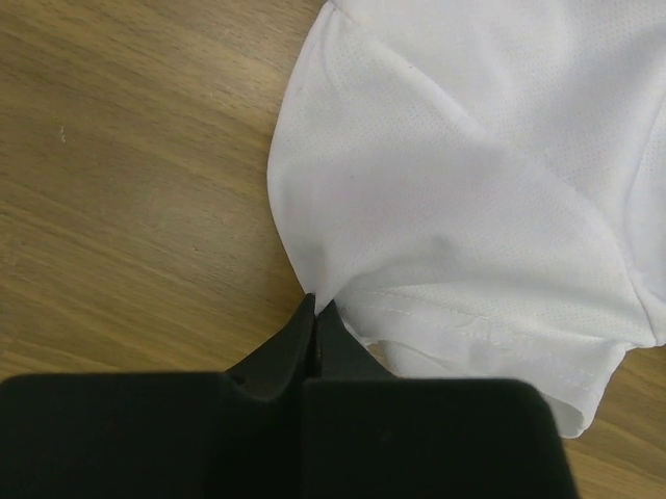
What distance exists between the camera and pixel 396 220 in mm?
141

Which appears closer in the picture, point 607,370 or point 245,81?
point 245,81

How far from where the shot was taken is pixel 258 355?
91 mm

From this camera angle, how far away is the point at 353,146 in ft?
0.450

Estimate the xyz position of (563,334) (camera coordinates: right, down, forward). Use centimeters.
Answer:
(8.8, 3.1, 15.6)

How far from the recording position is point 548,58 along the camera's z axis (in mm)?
132

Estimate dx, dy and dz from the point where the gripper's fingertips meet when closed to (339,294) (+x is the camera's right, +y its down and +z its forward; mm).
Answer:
(8, -4, 0)

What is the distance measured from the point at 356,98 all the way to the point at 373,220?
0.041 meters

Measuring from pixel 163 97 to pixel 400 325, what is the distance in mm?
114

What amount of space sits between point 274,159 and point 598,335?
5.47 inches

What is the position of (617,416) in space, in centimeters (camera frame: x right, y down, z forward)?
(12.2, 7.0, 17.5)

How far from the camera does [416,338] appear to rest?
153 millimetres

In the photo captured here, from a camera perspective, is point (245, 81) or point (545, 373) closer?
point (245, 81)

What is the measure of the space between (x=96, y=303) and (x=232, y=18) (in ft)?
0.373

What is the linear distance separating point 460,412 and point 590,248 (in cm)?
13.8

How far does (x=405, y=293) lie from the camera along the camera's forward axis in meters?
0.151

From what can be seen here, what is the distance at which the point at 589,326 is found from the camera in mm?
154

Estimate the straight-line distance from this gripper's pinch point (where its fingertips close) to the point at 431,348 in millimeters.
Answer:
46

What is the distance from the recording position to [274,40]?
5.14 inches

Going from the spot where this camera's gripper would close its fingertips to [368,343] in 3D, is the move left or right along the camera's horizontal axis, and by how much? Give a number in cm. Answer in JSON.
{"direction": "right", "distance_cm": 1.9}

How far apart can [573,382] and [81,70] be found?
210 millimetres

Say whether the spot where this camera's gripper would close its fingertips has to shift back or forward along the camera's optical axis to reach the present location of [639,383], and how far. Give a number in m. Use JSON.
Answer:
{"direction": "forward", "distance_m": 0.021}

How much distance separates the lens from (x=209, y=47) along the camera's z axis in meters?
0.131

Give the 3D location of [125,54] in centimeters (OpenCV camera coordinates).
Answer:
(-6.8, -6.5, 13.1)

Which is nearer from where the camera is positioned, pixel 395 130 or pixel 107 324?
pixel 395 130
